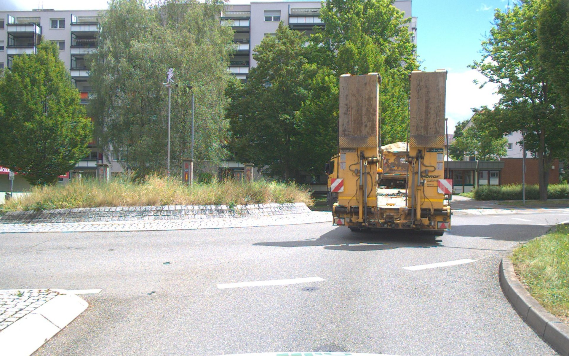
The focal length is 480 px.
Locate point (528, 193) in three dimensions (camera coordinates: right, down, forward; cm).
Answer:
(2070, 150, 4134)

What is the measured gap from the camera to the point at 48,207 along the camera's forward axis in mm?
14648

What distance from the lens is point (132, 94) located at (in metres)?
39.6

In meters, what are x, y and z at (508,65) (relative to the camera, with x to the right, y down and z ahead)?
(16.48, -7.85, 35.85)

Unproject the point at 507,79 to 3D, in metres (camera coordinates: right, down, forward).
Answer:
(18.01, -7.52, 39.49)

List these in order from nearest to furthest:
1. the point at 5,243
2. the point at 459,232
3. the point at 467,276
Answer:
the point at 467,276 < the point at 5,243 < the point at 459,232

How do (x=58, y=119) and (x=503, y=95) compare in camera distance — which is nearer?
(x=58, y=119)

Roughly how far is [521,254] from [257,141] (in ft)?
98.7

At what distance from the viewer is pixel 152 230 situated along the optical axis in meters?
11.9

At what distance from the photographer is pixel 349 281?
648cm

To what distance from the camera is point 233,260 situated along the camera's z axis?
804 centimetres

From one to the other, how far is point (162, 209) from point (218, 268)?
725 cm

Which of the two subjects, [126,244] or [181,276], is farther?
[126,244]

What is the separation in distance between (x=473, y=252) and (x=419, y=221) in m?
1.31

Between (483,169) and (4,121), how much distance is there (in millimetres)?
41750

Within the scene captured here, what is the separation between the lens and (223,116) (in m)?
42.1

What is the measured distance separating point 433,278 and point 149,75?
3869 centimetres

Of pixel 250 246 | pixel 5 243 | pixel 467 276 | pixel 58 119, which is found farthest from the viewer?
pixel 58 119

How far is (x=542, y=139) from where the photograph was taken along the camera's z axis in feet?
114

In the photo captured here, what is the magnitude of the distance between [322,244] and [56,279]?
16.5 feet

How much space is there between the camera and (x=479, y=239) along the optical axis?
10.5 meters

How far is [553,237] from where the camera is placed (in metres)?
9.82
